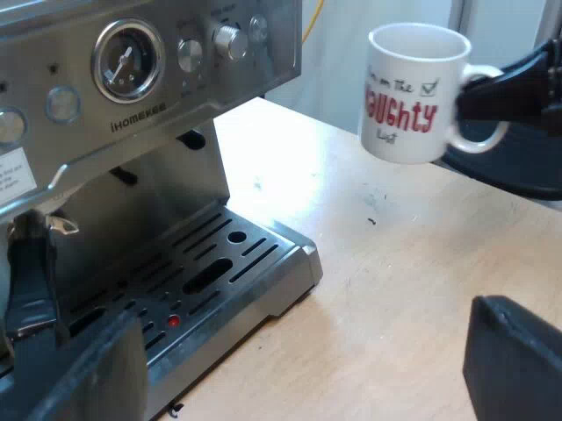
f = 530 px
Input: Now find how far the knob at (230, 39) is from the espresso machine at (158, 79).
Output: About 5.4 cm.
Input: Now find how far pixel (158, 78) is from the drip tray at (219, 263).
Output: About 22.4 cm.
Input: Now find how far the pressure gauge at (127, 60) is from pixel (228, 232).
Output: About 25.5 cm.
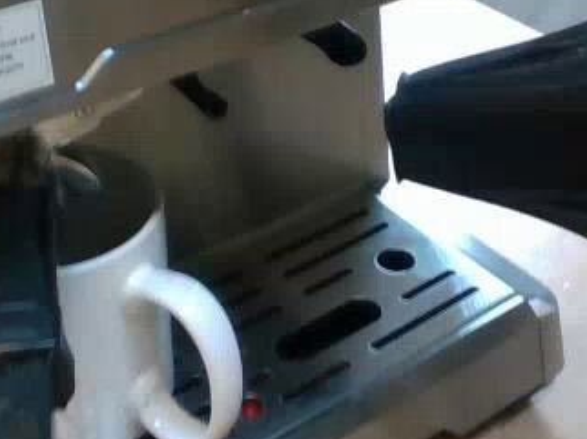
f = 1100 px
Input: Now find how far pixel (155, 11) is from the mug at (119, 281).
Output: About 11.1 cm.
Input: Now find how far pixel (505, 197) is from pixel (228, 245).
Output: About 30.1 cm.
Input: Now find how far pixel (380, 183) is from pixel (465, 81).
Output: About 34.1 cm.
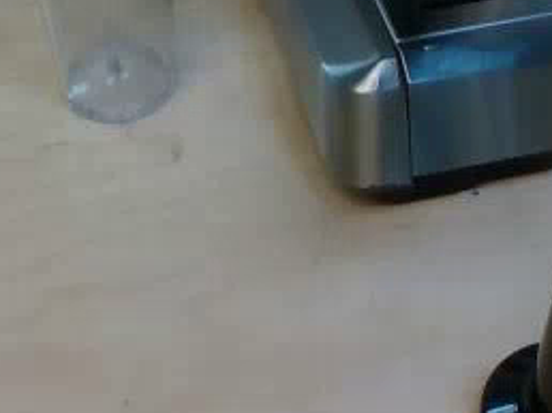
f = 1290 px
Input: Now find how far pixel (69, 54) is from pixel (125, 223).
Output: About 6.0 cm.
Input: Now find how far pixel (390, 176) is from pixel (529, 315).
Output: About 6.0 cm.
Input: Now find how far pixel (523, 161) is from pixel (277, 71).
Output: About 9.3 cm.
